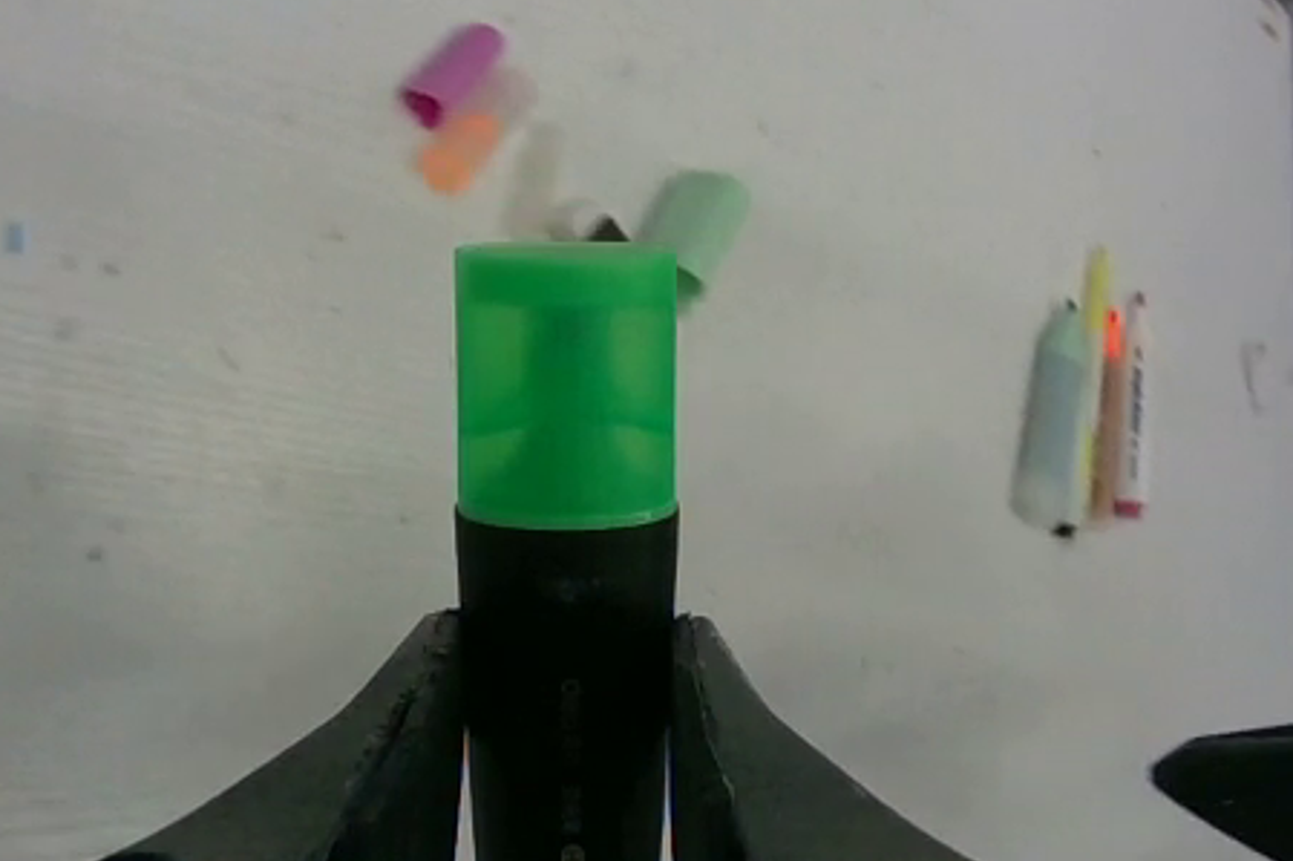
How much is the width of the dark green cap at pixel (562, 323) (centimeters)? Number only.
2.6
Could you estimate how far the pale green pen cap at pixel (698, 214) is from the camera (centimeters)? Number only.
32.8
What is the distance between the camera and the dark green cap at pixel (562, 323) (centimeters)? Number only.
12.7
